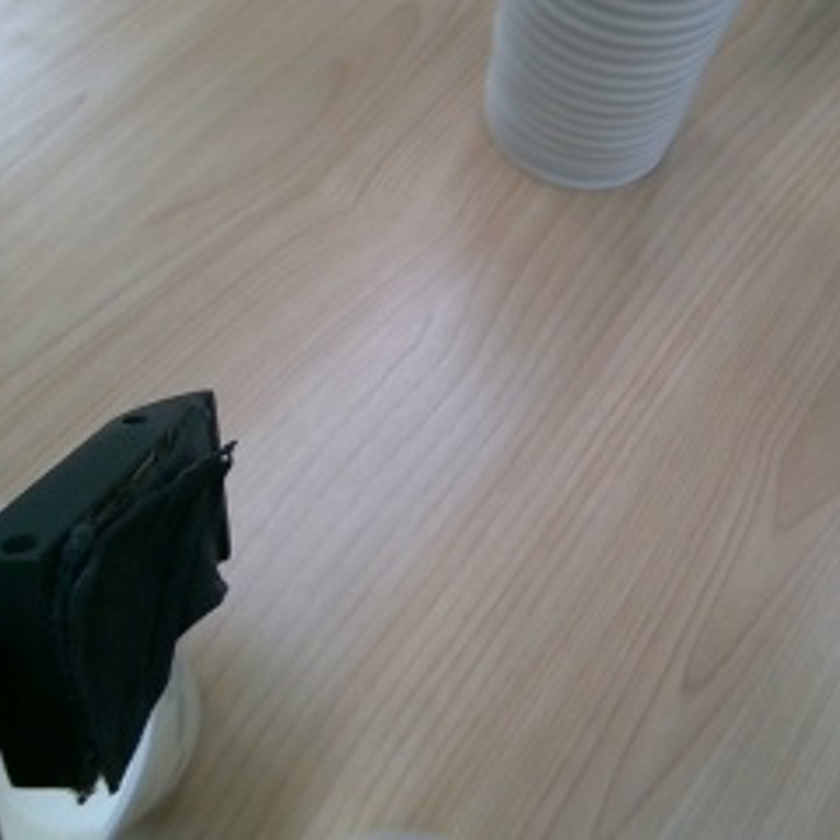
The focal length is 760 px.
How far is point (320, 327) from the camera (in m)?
0.247
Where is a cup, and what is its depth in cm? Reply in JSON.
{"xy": [596, 68], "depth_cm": 22.8}
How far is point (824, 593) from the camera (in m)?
0.229
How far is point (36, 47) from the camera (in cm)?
27.9
